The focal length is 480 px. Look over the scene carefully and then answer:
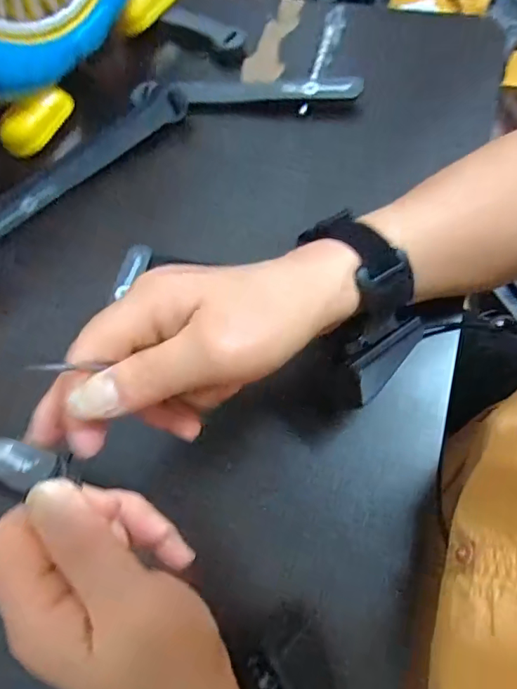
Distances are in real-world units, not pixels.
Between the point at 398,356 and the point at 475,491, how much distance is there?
0.272ft

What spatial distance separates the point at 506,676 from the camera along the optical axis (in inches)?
7.85

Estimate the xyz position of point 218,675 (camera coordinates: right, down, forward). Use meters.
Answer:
(-0.017, 0.143, 0.205)

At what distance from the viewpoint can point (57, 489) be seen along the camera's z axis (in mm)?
185

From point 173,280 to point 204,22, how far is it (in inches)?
14.08

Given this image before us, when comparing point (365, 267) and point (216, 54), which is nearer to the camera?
point (365, 267)

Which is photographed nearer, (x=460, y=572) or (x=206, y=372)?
(x=206, y=372)

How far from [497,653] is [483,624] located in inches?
0.49

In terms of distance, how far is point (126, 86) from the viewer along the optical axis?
0.440 metres

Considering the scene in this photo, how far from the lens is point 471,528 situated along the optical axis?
0.243 meters

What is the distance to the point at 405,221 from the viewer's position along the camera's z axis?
0.284m

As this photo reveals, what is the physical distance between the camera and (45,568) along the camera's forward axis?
0.595 ft

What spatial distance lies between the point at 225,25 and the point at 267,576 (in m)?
0.467

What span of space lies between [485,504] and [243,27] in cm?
44.8

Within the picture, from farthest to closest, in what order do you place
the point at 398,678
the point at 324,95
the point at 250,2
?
the point at 250,2 > the point at 324,95 > the point at 398,678

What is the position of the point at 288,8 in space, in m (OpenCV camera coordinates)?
(0.028, -0.319, 0.465)

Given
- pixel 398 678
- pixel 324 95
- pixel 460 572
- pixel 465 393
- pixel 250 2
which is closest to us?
pixel 460 572

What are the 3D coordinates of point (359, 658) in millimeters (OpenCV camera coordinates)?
(58, 181, 276)

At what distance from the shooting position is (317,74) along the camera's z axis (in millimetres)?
436

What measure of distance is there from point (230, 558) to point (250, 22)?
45.8 cm

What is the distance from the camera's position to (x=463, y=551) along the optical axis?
241 mm

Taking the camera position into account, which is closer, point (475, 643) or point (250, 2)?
point (475, 643)

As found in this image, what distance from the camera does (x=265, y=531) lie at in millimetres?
311
